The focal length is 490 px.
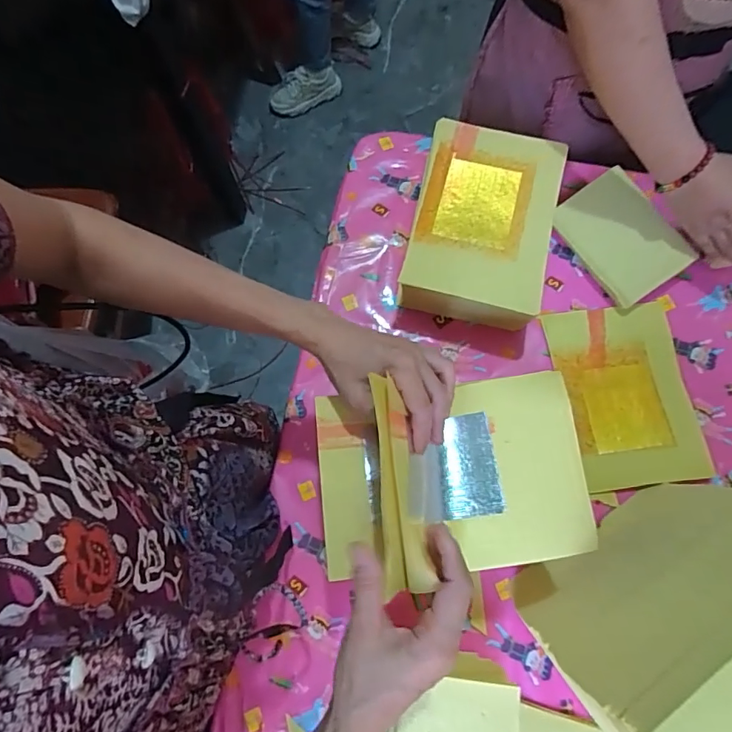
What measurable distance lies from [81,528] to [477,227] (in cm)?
52.1

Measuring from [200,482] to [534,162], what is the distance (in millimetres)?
529

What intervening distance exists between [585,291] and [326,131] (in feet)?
4.046

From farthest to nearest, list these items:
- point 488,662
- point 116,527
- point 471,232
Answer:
point 471,232 → point 488,662 → point 116,527

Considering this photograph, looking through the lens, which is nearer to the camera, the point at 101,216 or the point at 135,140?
the point at 101,216

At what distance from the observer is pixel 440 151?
0.615 meters

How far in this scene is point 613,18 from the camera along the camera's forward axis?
46.4 cm

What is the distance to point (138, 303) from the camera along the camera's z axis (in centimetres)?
39.5

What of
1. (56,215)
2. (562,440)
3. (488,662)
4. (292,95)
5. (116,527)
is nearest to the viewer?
(116,527)

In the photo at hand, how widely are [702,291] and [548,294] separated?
20.6 cm

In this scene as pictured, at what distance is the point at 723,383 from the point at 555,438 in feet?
1.155

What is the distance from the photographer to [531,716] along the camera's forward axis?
528 millimetres

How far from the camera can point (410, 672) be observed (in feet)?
1.011

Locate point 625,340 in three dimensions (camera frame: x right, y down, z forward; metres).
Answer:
(0.338, -0.034, 0.635)

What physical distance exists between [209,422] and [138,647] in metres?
0.233

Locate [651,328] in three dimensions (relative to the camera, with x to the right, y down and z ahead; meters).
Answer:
(0.374, -0.050, 0.641)

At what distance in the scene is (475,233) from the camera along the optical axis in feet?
1.940

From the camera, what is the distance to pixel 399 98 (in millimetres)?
1602

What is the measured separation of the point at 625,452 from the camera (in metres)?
0.596

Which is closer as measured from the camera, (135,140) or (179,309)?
(179,309)

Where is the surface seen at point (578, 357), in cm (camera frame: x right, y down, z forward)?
(27.3, -1.2, 62.9)

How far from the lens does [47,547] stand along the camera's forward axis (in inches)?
7.48

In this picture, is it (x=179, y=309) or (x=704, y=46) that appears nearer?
(x=179, y=309)
